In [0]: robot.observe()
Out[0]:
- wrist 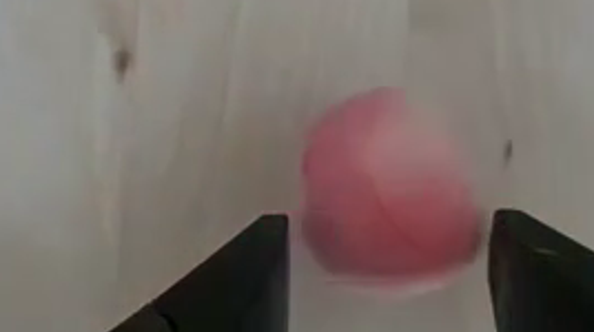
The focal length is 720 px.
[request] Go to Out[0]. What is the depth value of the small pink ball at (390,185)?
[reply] ~11.1 cm.
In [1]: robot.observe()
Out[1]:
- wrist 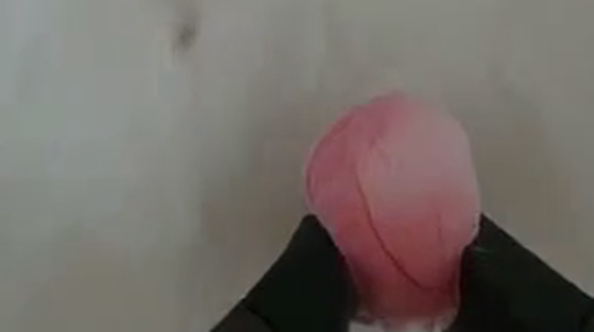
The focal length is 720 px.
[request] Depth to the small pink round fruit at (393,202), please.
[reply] ~9.3 cm.
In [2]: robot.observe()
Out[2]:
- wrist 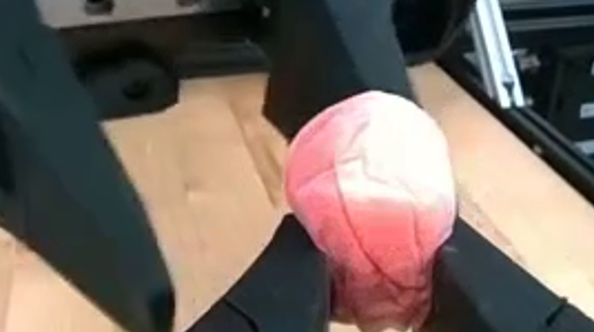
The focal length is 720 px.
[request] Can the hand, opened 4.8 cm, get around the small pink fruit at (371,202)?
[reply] Yes.
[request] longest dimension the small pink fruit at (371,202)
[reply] ~3.3 cm.
